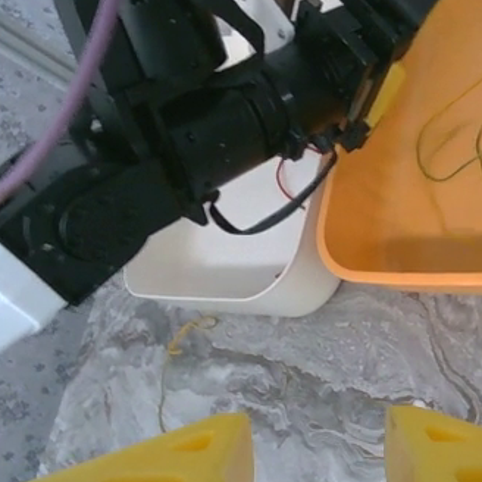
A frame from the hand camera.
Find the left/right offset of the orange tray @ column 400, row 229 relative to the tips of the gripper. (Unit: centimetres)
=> Relative to the jaws, the side-to-side position of the orange tray @ column 400, row 229 is 7.4 cm right.
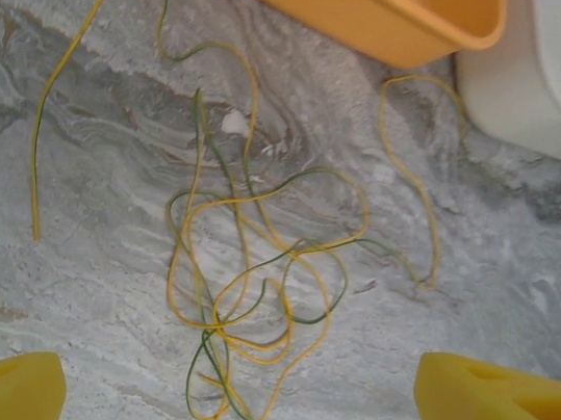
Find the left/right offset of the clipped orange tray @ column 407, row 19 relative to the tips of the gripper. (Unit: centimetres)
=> Relative to the jaws, the side-to-side position of the clipped orange tray @ column 407, row 19 is 10.7 cm right.
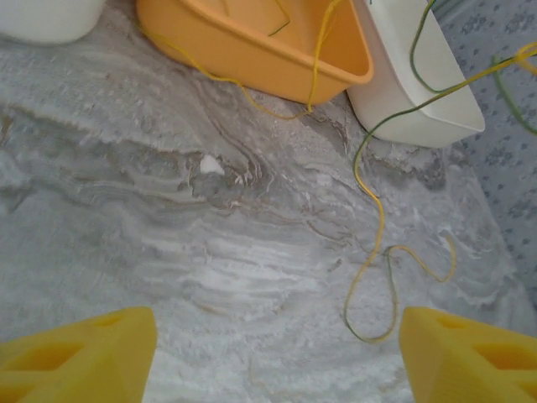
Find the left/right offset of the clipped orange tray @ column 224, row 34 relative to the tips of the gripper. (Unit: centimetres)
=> Relative to the jaws, the side-to-side position of the clipped orange tray @ column 224, row 34 is 4.0 cm left.
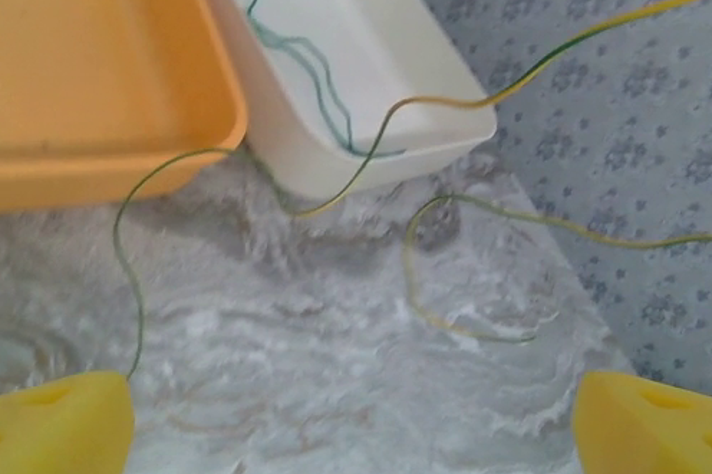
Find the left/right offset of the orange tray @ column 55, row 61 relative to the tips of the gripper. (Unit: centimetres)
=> Relative to the jaws, the side-to-side position of the orange tray @ column 55, row 61 is 20.4 cm left.
